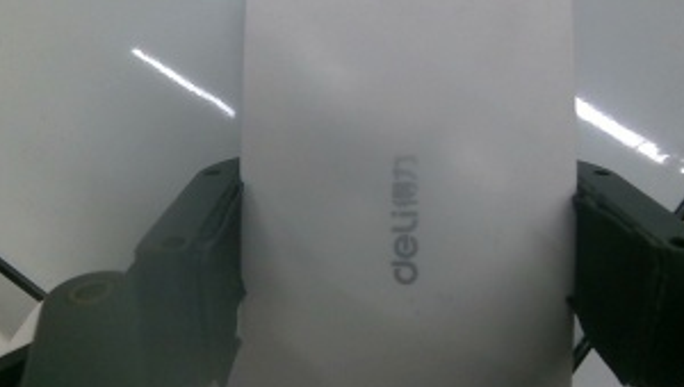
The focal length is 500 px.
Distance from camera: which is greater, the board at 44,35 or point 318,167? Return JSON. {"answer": "board at 44,35"}
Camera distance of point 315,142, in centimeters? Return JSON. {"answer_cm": 8.8}
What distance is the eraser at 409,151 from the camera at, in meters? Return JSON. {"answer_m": 0.087}
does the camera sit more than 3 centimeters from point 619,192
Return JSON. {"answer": true}
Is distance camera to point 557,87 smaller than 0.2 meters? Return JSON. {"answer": true}
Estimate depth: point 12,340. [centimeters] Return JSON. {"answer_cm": 14.3}
